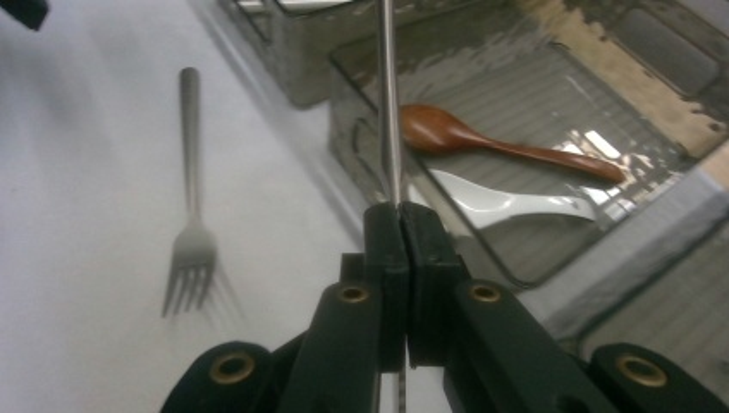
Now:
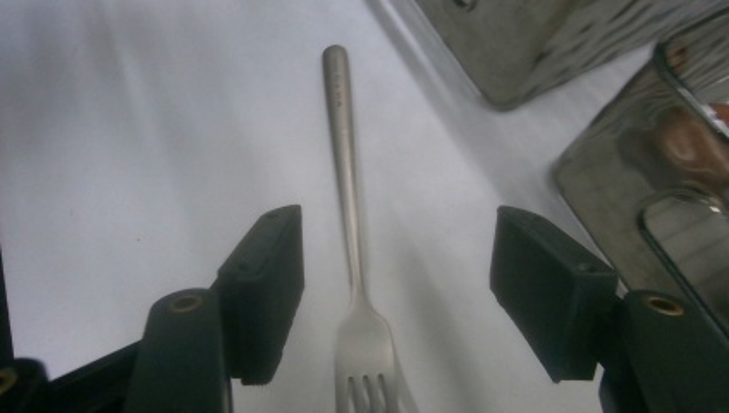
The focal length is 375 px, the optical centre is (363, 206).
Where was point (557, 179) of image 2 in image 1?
[334, 146]
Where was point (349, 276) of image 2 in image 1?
[188, 207]
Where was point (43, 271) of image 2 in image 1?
out of view
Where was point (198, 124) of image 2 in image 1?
[77, 113]
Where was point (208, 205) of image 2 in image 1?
[81, 166]
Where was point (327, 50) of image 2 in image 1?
[184, 70]
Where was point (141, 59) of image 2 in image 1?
[29, 68]
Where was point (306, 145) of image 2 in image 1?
[164, 128]
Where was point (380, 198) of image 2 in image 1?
[215, 160]
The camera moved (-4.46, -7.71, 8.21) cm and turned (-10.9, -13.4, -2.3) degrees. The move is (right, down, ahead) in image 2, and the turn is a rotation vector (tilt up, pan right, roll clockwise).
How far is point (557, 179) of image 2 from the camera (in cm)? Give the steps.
Match in image 1: (334, 146)
Lens distortion: small
With the camera's turn undone = (334, 146) rotated by (10.9, 13.4, 2.3) degrees = (427, 69)
Disparity in x = 427 - 557 = -130 px
Pixels from centre = 427 - 363 = 64 px
Depth = (focal length * move right - pixels from centre * move ahead) / disparity = (375 * (-4.46) - 64 * 8.21) / (-130) = (-1672.5 - 525.44) / (-130) = -2197.94 / (-130) = 16.9 cm
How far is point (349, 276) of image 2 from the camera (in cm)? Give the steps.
Match in image 1: (188, 207)
Lens distortion: small
With the camera's turn undone = (188, 207) rotated by (10.9, 13.4, 2.3) degrees = (285, 132)
Disparity in y = 132 - 276 = -144 px
Pixels from centre = 132 - 206 = -74 px
Depth = (focal length * move down - pixels from centre * move ahead) / disparity = (375 * (-7.71) - (-74) * 8.21) / (-144) = (-2891.25 - (-607.54)) / (-144) = -2283.71 / (-144) = 15.9 cm
